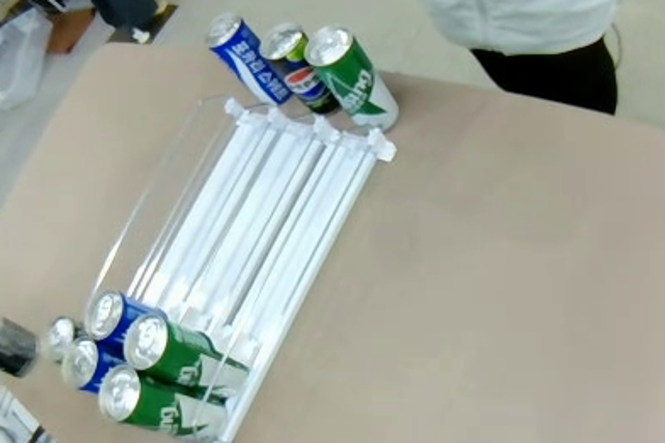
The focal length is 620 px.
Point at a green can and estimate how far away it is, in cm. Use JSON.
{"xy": [338, 60], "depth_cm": 56.7}
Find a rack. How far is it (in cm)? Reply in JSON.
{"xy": [267, 182], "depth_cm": 71.5}
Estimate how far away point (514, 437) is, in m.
0.506
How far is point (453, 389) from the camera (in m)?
0.544
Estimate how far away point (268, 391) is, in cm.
62.7
